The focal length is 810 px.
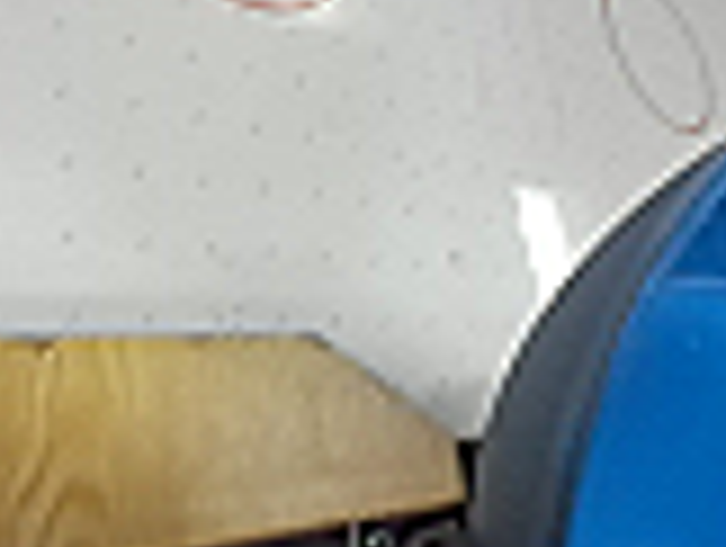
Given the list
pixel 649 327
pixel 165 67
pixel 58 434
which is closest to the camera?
pixel 649 327

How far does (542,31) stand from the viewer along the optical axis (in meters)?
0.470

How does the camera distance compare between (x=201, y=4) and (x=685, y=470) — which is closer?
(x=685, y=470)

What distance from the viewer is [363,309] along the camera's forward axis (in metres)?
0.314

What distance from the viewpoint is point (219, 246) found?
0.281 metres

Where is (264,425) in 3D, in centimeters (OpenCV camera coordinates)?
(-3.3, 5.0, 27.4)

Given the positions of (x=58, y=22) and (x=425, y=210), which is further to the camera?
(x=425, y=210)

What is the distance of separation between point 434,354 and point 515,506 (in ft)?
0.748

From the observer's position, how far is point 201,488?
0.251 meters

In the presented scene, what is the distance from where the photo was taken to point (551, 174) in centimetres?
42.4

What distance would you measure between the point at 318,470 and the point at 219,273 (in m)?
0.076

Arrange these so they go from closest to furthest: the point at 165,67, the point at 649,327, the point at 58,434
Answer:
the point at 649,327, the point at 58,434, the point at 165,67

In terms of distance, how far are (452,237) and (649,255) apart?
26.0 centimetres

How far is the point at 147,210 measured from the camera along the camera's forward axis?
0.876 ft

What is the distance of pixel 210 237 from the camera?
0.915ft

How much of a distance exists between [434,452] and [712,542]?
14.9 cm

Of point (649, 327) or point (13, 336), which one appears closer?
point (649, 327)

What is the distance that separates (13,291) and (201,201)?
7.2 cm

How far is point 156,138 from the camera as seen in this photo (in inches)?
10.85

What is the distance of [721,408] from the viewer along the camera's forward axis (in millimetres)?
184

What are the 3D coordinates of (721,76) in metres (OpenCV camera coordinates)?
(0.271, -0.150, 0.619)

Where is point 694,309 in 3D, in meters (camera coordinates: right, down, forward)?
(0.072, 0.007, 0.181)

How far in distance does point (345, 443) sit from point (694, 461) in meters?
0.139
